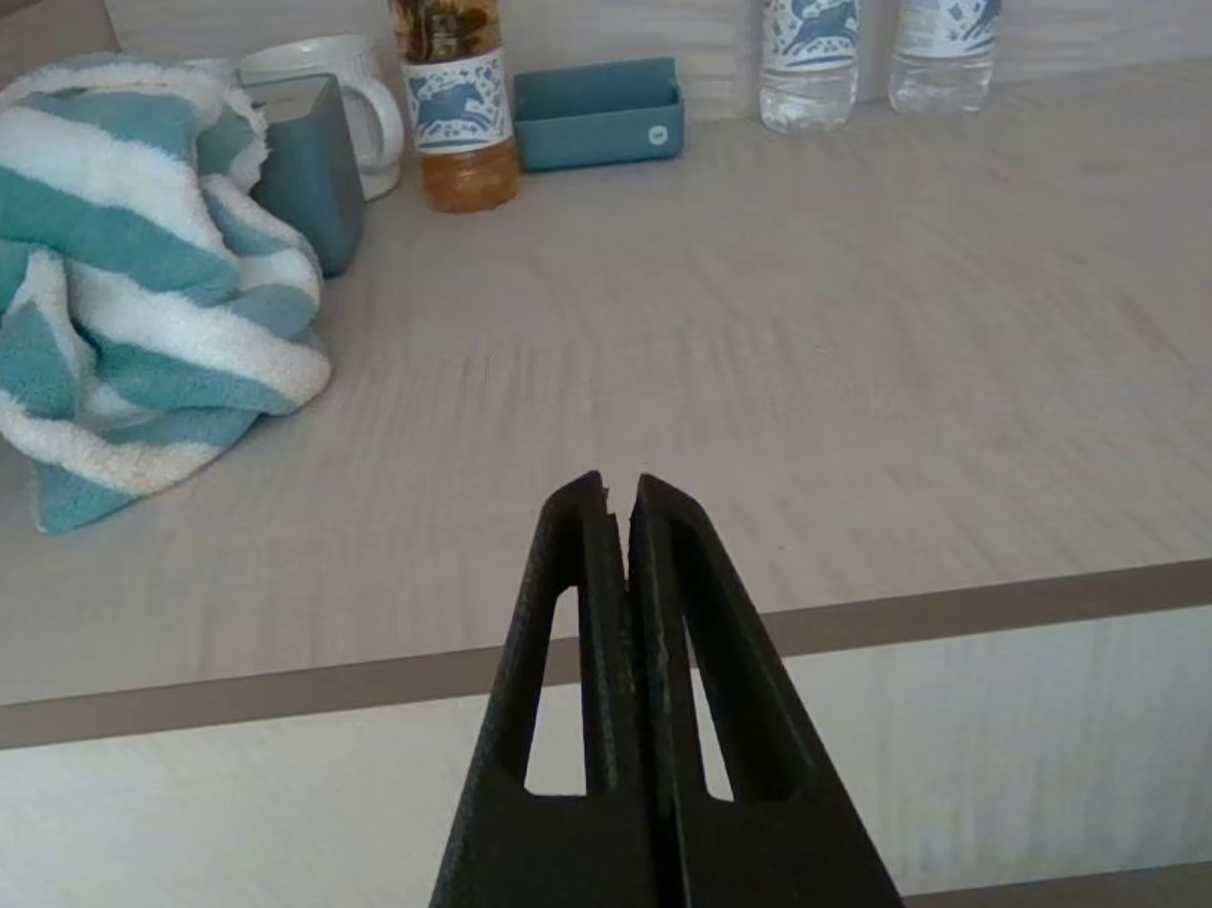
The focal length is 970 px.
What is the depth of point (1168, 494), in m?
0.315
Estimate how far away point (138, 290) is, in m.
0.398
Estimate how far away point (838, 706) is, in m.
0.307
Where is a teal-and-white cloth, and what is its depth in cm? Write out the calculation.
Pixel: (125, 278)
Edges: (40, 70), (209, 461)
Apparent span = sqrt((209 - 40)^2 + (461 - 70)^2) = 426 px
Physical span ≈ 18.5 cm
Distance = focal length * physical span / apparent span = 970 * 18.5 / 426 = 42.1 cm
